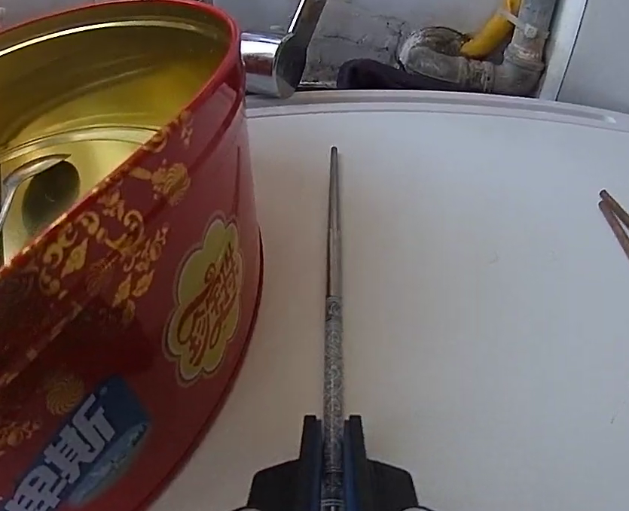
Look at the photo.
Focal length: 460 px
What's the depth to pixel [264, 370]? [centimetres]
about 14.4 centimetres
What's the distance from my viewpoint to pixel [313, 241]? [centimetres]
about 18.6 centimetres
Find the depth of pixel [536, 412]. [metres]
about 0.130 metres
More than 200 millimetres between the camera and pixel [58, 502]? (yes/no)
no
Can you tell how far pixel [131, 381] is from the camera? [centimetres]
about 8.9 centimetres
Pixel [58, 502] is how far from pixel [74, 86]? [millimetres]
about 238 millimetres
